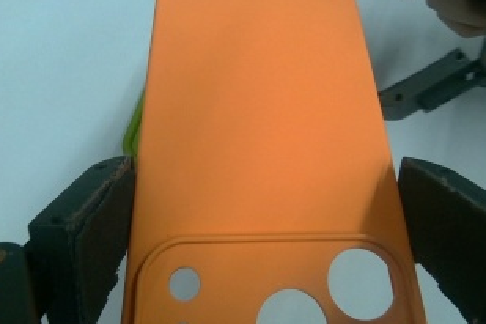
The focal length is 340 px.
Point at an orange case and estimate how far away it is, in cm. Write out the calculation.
Pixel: (266, 189)
Edge pixels: (140, 154), (389, 154)
Size in pixels = 389 − 140 = 249 px
Actual size ≈ 6.5 cm
Distance from the camera = focal length × actual size / size in pixels = 340 × 6.5 / 249 = 8.9 cm
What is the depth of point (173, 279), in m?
0.188
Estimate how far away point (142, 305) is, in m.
0.073
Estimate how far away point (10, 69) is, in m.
0.241
